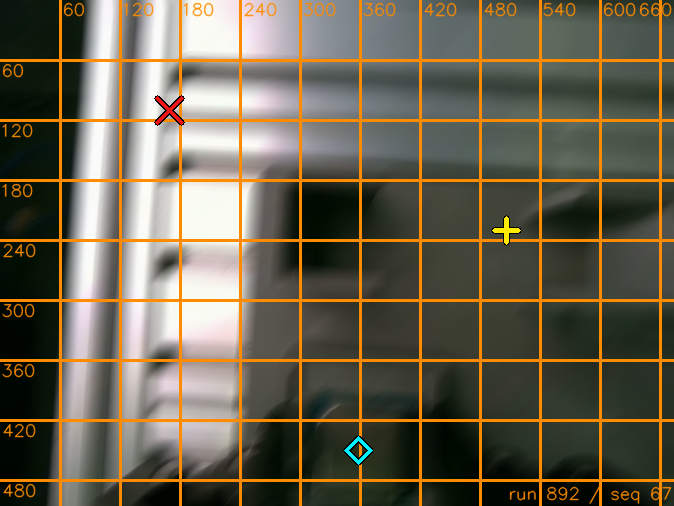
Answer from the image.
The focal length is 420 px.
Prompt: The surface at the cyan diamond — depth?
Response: 5.8 inches

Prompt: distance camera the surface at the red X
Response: 7.0 inches

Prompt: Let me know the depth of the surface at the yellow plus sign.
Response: 6.5 inches

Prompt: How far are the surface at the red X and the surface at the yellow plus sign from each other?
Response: 5.9 inches

